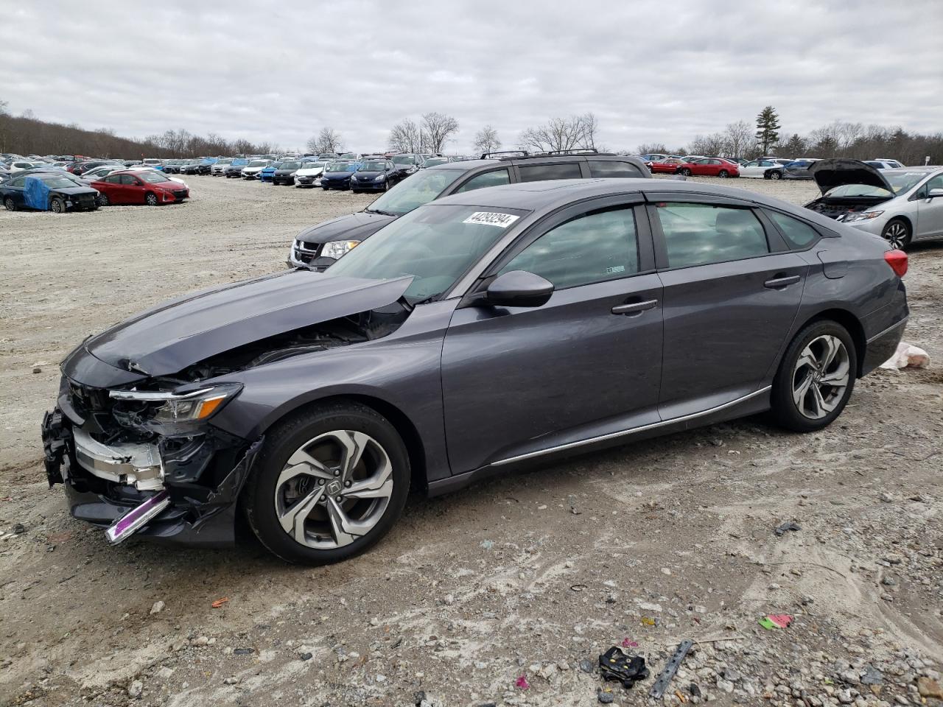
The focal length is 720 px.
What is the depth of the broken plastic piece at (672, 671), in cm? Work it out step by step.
Endpoints: (688, 639), (653, 698)
Real size ≈ 24.6 cm
Apparent size = √((688 - 653)² + (698 - 639)²) = 69 px
Distance = focal length × real size / apparent size = 720 × 24.6 / 69 = 256.7 cm
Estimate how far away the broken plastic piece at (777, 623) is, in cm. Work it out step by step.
Endpoints: (758, 622), (791, 620)
Real size ≈ 13.5 cm
Apparent size = √((791 - 758)² + (622 - 620)²) = 33 px
Distance = focal length × real size / apparent size = 720 × 13.5 / 33 = 294.5 cm
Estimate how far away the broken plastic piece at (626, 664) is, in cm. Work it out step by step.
Endpoints: (598, 657), (646, 677)
Real size ≈ 18.8 cm
Apparent size = √((646 - 598)² + (677 - 657)²) = 52 px
Distance = focal length × real size / apparent size = 720 × 18.8 / 52 = 260.3 cm
